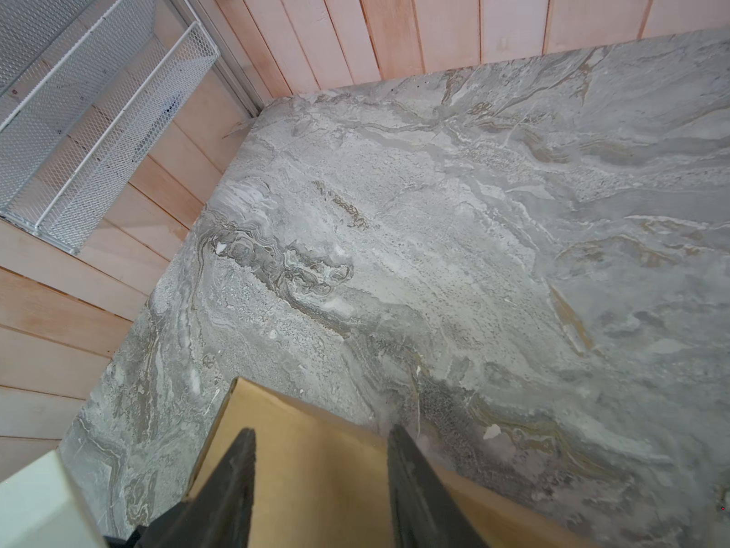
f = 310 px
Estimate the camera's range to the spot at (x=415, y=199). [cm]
34.3 cm.
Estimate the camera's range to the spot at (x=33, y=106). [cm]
31.4 cm.
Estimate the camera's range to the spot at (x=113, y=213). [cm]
44.1 cm.
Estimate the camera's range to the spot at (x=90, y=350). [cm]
45.0 cm.
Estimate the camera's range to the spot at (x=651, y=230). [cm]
25.7 cm.
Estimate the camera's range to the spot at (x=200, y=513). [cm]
6.0 cm.
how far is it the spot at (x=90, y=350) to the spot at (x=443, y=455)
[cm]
55.6 cm.
